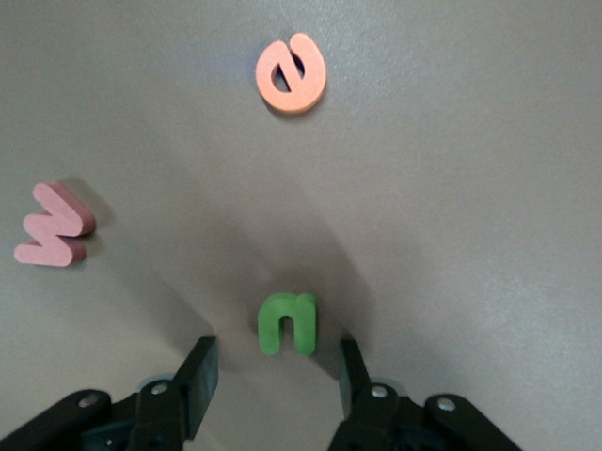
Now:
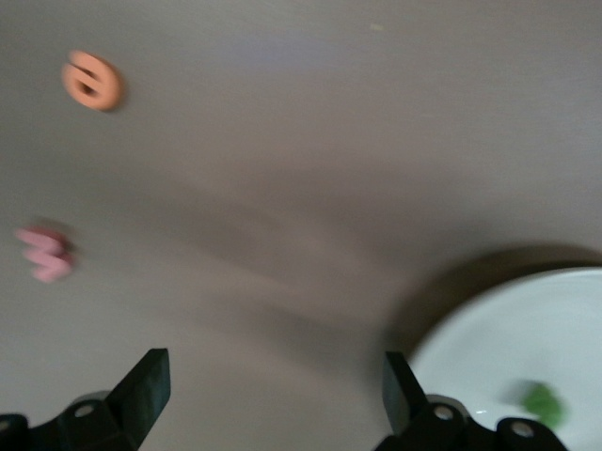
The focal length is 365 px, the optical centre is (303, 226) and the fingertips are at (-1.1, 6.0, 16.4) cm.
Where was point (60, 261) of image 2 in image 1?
[63, 245]
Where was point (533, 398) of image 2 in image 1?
out of view
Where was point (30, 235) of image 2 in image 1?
[50, 195]
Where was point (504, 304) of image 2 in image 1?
out of view
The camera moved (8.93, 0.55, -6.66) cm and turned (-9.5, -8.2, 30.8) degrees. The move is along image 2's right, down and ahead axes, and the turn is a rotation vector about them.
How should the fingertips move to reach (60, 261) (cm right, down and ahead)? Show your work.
Match in image 1: (63, 245)
Lens distortion: small
Corrected for the turn = (63, 245) rotated by (9.5, 8.2, -30.8) degrees = (157, 285)
Disparity in x = 157 - 60 = 97 px
Pixels from centre = 157 - 303 = -146 px
Depth = (focal length * move right - pixels from centre * move ahead) / disparity = (365 * 8.93 - (-146) * (-6.66)) / 97 = (3259.45 - 972.36) / 97 = 2287.09 / 97 = 23.6 cm
Right of the camera ~ -15.9 cm
Down from the camera ~ 2.2 cm
From the fingertips = (right, down, depth) - fingertips = (-15.9, 2.2, 23.6) - (-1.1, 6.0, 16.4) = (-14.8, -3.8, 7.2) cm
Between the fingers? no
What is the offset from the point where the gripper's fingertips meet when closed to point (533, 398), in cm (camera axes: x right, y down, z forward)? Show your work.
Match in image 1: out of view, so can't triangulate
Depth by eye ~ 24.3 cm
Right of the camera ~ 15.5 cm
Down from the camera ~ 11.6 cm
From the fingertips = (right, down, depth) - fingertips = (15.5, 11.6, 24.3) - (-1.1, 6.0, 16.4) = (16.6, 5.6, 7.9) cm
Between the fingers? no
